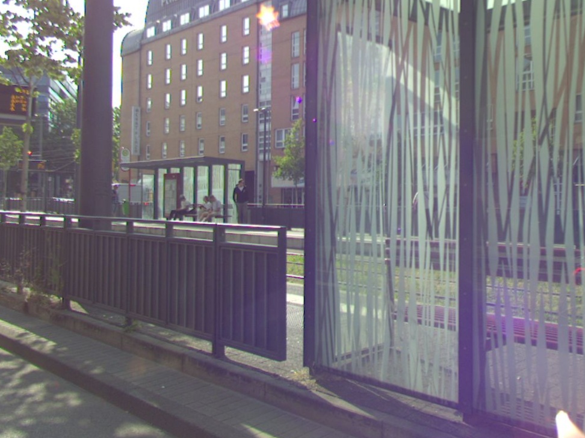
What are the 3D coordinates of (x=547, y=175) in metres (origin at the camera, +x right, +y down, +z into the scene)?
(1.19, -0.19, 2.67)

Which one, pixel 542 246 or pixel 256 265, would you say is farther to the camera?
pixel 256 265

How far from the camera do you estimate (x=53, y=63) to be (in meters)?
9.61

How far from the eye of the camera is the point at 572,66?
2.57 meters

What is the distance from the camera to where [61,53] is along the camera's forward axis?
975 centimetres

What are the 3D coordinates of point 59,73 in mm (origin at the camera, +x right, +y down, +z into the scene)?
(-3623, -2253, 9808)

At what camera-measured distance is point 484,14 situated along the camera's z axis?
287 centimetres

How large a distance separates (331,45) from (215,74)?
60.5m

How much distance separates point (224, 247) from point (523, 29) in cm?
1646

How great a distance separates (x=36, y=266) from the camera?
23.3 feet

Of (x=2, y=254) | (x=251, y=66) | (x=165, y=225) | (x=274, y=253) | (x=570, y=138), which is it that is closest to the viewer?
(x=570, y=138)

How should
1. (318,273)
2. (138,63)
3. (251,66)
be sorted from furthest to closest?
1. (138,63)
2. (251,66)
3. (318,273)

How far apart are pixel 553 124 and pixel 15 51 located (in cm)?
873

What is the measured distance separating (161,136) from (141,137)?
15.2ft

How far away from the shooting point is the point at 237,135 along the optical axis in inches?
2336

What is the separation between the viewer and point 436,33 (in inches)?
120

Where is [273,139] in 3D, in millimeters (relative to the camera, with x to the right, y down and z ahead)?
(-1604, -7148, 55010)

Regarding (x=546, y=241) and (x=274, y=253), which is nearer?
(x=546, y=241)

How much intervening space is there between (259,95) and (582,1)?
55.5 metres

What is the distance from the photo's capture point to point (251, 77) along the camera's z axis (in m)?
57.5

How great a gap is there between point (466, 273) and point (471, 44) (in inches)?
370

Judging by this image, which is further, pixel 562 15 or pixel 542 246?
pixel 542 246

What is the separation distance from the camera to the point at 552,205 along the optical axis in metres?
2.68
